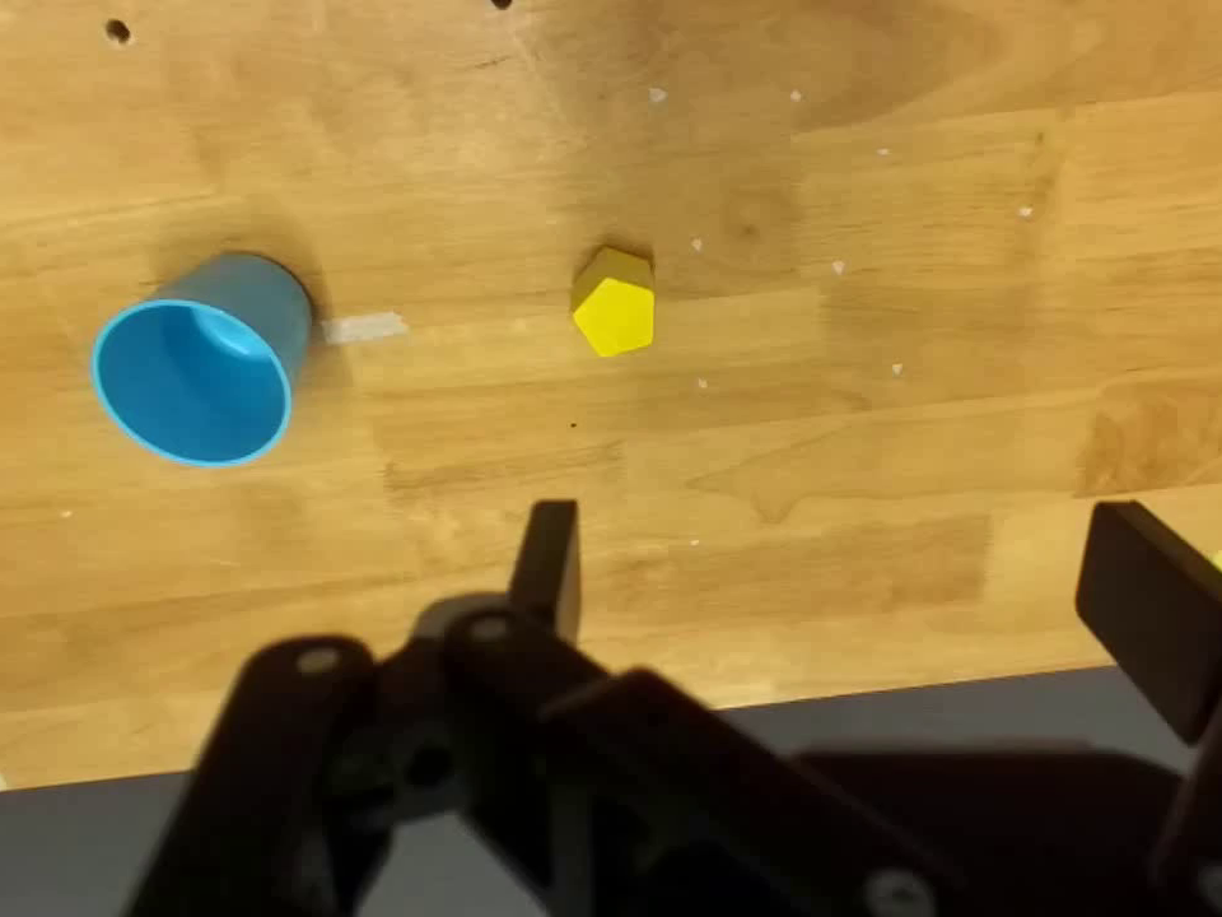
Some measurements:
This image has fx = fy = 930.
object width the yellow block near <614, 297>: 3.7 cm
